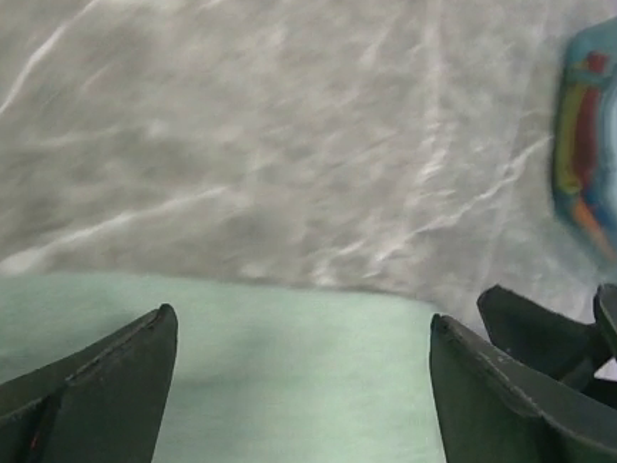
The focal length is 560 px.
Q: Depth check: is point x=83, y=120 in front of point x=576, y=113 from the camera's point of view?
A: yes
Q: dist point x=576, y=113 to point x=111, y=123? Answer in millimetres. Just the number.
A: 432
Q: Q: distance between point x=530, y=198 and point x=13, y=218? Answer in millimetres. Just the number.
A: 404
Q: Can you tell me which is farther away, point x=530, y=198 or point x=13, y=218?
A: point x=530, y=198
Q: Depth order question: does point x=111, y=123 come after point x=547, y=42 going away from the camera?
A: no
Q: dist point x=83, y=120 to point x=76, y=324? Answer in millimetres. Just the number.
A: 64
